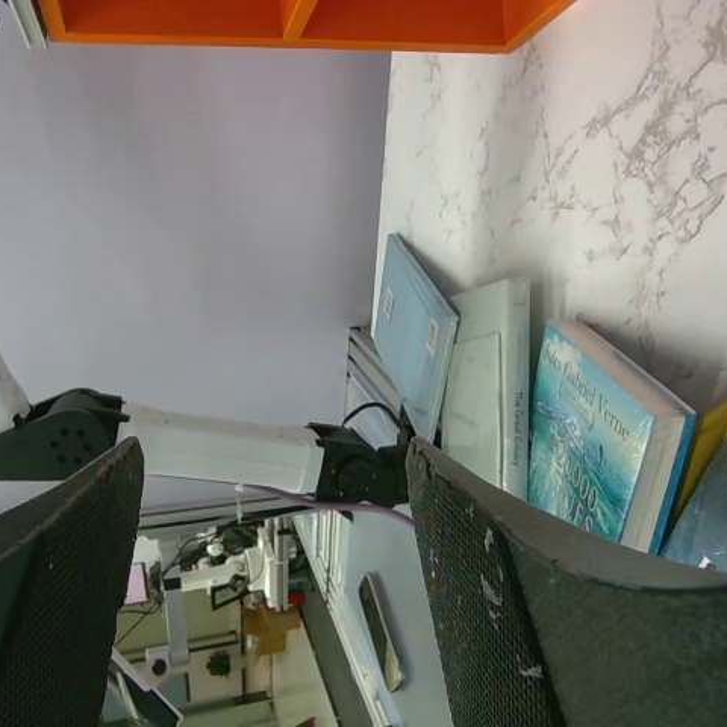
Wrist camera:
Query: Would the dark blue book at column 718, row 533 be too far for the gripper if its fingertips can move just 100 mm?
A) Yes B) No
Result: A)
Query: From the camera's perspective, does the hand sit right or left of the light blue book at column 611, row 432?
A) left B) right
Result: A)
